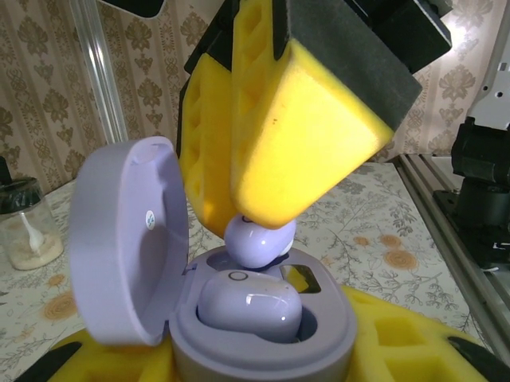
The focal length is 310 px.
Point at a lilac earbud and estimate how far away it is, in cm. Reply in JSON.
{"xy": [258, 239], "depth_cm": 7.8}
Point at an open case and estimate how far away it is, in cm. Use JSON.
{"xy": [263, 362], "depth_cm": 5.0}
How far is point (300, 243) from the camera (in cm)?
43.2
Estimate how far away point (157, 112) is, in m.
0.805
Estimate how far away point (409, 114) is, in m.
0.685
